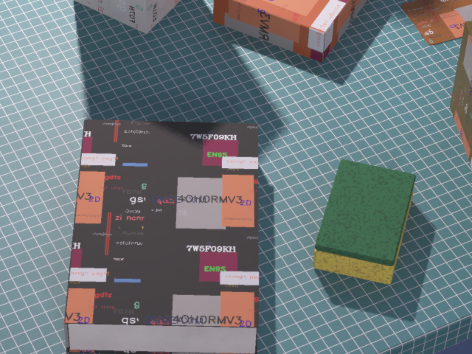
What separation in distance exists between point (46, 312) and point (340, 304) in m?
0.206

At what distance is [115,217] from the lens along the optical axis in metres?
1.114

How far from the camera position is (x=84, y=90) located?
4.091 ft

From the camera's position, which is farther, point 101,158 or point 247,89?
point 247,89

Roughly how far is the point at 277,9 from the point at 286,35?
0.070ft

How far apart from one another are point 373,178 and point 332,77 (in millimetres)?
138

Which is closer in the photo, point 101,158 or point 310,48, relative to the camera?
point 101,158

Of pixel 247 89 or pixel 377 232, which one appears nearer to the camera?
pixel 377 232

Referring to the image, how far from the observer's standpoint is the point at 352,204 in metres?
1.138

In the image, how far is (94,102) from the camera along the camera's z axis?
4.063 ft

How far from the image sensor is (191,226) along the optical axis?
111.0cm

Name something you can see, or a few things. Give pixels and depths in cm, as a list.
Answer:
- book (165, 240): 110.1 cm

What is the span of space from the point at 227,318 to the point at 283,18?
30.5 centimetres

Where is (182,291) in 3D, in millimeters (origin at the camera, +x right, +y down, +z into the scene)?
(-36, 78, 1071)

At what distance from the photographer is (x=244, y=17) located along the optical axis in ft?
4.210

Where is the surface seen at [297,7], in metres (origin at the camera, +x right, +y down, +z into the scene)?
(0.050, -0.136, 1.271)

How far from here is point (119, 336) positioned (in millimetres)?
1065

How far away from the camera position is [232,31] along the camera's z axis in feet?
4.260
